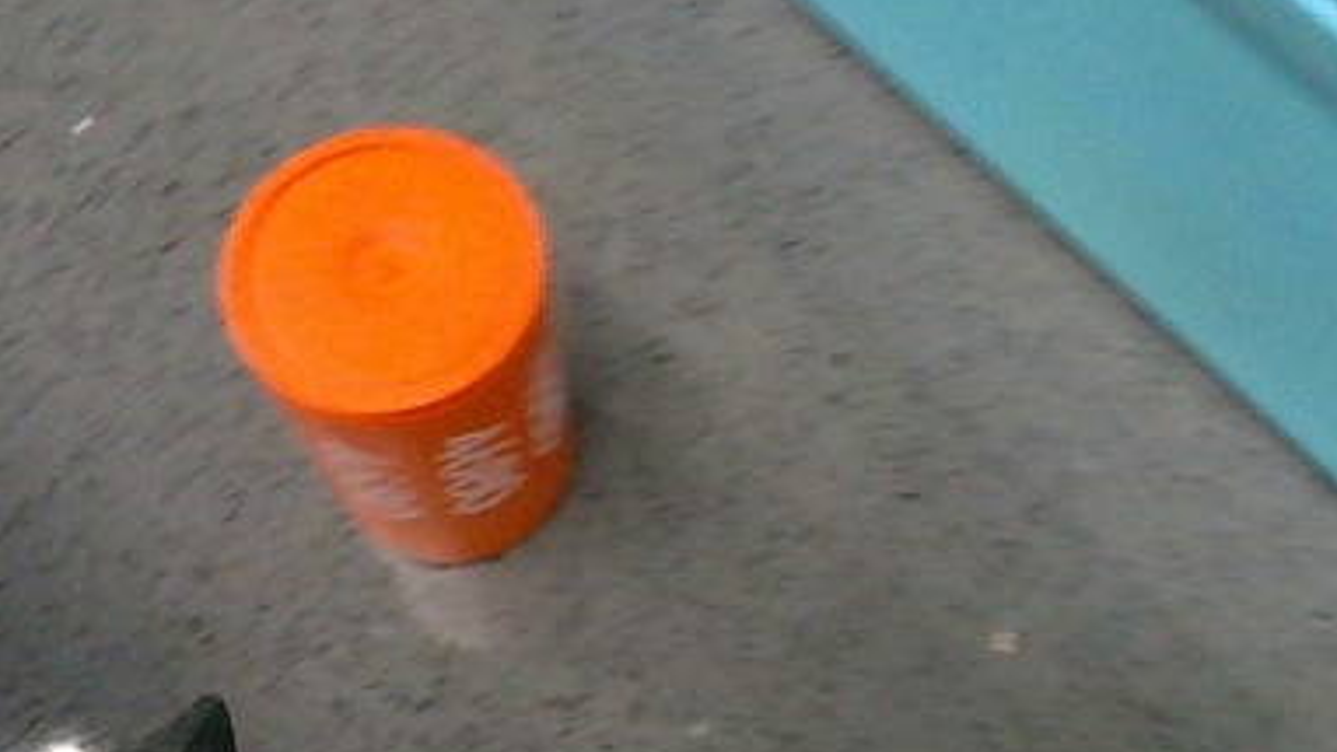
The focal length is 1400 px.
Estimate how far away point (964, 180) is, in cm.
30.0
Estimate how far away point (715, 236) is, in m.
0.293
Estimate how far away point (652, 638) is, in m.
0.260
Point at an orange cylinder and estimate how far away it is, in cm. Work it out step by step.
Position in the image: (383, 278)
Opposite edges: (294, 426), (548, 253)
Span in pixels = √((548 − 294)² + (426 − 253)²) = 307 px
Actual span ≈ 4.3 cm
Depth = focal length × actual span ÷ span in pixels = 1400 × 4.3 ÷ 307 = 19.6 cm
